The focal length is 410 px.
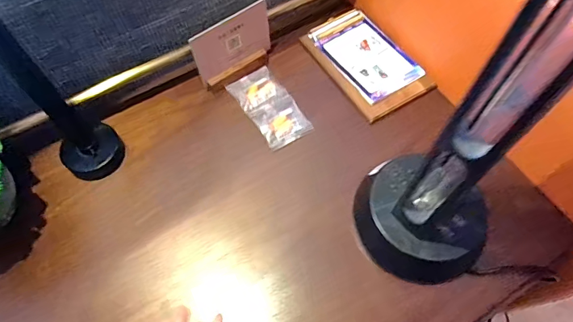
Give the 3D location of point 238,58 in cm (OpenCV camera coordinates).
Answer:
(-6.8, -14.7, 58.3)

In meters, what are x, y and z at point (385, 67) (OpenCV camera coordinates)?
(0.146, -0.138, 0.604)

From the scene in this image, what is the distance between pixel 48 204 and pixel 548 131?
2.001 feet

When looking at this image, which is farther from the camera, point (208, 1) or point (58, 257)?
point (208, 1)

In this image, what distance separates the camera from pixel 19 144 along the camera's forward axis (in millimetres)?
541

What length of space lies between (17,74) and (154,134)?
207mm

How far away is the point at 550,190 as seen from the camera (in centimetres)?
50.9

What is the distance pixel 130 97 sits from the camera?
55.8 cm

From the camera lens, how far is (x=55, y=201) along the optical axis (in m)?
0.525

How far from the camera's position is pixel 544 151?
1.596 feet

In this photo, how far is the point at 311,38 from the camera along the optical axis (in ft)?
2.076

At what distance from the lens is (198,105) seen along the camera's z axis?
0.602 m

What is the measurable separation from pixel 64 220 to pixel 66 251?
0.043 m

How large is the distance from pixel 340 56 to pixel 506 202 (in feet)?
1.084

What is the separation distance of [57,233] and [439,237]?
45.4 cm

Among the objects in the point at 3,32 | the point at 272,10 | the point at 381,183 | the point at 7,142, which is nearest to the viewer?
the point at 3,32

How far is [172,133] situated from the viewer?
1.922ft

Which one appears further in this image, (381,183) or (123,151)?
(123,151)

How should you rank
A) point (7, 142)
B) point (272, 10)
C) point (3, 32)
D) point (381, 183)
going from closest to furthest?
point (3, 32)
point (381, 183)
point (7, 142)
point (272, 10)

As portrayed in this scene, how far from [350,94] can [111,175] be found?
1.149ft

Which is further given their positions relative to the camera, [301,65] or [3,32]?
[301,65]

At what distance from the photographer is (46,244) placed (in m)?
0.498

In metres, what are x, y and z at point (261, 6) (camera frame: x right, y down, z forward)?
(-0.035, -0.214, 0.563)
